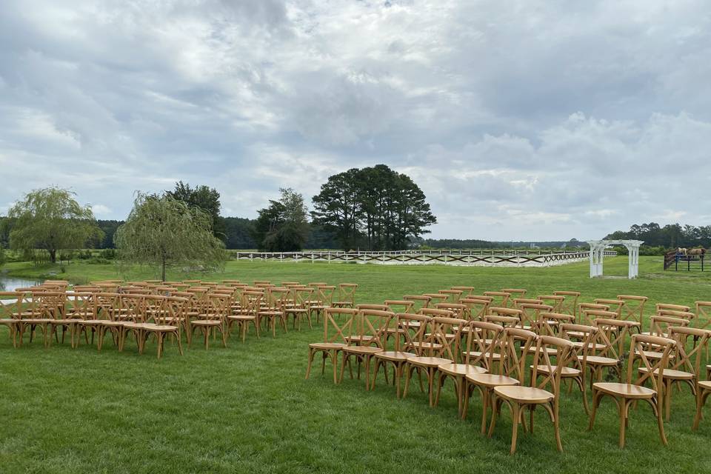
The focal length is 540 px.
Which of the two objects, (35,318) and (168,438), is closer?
(168,438)

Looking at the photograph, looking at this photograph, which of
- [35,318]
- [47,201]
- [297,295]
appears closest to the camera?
[35,318]

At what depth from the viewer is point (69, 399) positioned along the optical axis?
614 centimetres

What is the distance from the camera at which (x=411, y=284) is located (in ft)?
71.4

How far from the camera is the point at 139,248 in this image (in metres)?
17.2

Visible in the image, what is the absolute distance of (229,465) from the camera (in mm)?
4473

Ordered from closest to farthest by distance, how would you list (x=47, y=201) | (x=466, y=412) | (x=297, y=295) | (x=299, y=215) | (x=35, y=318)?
(x=466, y=412)
(x=35, y=318)
(x=297, y=295)
(x=47, y=201)
(x=299, y=215)

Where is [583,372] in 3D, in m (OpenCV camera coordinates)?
(2.51, 1.48, 5.94)

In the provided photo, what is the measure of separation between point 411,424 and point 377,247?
59.6m

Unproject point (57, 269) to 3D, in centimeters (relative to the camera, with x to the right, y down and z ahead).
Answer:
(-2088, 231, 3794)

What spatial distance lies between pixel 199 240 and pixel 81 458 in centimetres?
1420

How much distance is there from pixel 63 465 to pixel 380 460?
2.62m

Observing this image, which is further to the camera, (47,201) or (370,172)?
(370,172)

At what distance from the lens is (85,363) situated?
801 centimetres

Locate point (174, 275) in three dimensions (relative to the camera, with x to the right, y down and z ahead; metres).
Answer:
(-8.55, 1.80, 25.58)

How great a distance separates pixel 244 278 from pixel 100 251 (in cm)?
2778

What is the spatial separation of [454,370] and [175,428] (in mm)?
2916

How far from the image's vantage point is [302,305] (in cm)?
1230

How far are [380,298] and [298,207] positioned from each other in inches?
1912

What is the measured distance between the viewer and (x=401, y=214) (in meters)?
65.9

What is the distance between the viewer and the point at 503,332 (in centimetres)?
569

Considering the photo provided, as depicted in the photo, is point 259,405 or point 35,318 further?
point 35,318

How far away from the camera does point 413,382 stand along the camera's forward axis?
740cm
